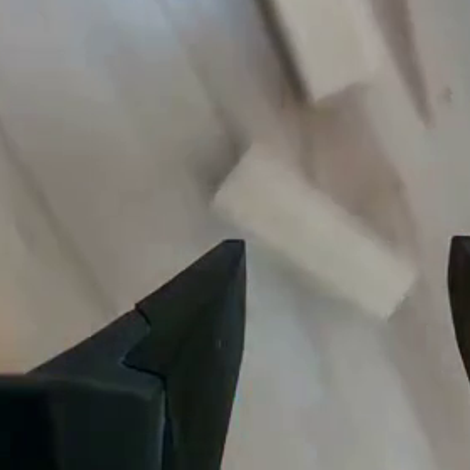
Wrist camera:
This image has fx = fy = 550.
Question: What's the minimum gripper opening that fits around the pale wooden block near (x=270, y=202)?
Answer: roughly 2.4 cm

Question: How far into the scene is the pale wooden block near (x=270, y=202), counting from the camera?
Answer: roughly 17.8 cm

